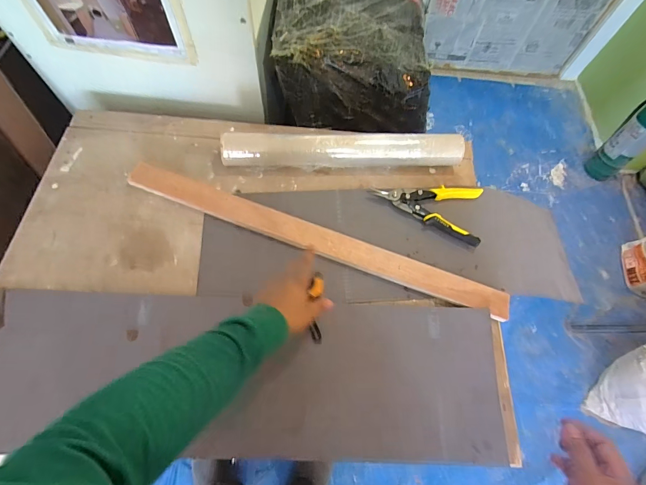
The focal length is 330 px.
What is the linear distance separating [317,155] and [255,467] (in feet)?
3.516

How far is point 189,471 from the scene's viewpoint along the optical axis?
3.676 ft

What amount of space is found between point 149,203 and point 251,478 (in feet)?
3.240

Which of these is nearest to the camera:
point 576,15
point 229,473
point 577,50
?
point 229,473

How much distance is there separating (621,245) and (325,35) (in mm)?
1785

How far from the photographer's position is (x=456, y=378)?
0.584 meters

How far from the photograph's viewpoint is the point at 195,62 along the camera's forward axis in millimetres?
746

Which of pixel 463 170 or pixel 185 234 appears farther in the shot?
pixel 463 170

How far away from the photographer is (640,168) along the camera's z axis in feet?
5.804

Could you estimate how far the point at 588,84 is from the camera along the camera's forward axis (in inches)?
81.59

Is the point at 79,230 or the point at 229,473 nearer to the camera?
the point at 79,230

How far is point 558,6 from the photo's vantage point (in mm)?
1819

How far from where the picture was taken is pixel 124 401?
285mm

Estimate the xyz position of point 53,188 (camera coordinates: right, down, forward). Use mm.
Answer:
(-566, -114, 704)

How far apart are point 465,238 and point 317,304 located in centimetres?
34.3

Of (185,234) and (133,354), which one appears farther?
(185,234)

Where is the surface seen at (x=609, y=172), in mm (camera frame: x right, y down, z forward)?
(1488, -365, 1737)

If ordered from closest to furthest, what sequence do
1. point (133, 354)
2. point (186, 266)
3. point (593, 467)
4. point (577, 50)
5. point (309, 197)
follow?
point (593, 467) < point (133, 354) < point (186, 266) < point (309, 197) < point (577, 50)

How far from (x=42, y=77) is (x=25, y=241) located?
46.3 centimetres

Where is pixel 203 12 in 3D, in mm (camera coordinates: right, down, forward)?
(-236, -454, 659)

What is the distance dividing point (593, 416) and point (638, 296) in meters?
0.617

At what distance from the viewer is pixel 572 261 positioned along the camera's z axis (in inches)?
64.16

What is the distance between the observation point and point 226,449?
0.516 meters
